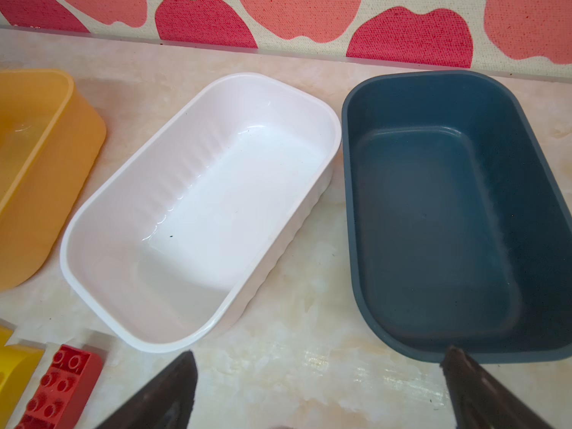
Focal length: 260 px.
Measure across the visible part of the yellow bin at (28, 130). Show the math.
Physical size ≈ 23.1 cm
Edges: (28, 69), (28, 277)
Size in pixels = 277 - 69 = 208 px
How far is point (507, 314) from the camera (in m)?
0.218
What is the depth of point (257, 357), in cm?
22.3
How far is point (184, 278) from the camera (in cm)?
25.1
